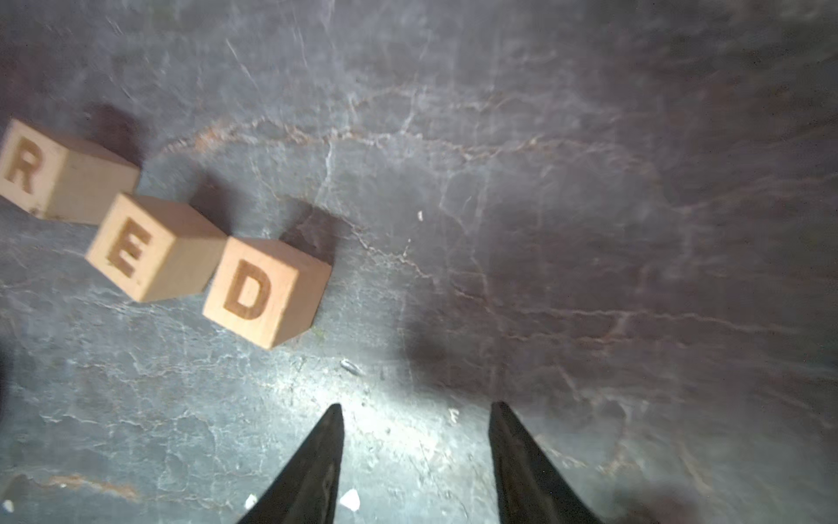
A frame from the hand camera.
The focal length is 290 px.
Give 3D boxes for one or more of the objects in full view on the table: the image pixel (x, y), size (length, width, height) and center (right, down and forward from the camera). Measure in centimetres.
- wooden letter block: [268, 293], [3.4, 3.3, 2.9], [-5.7, 0.9, 12.0] cm

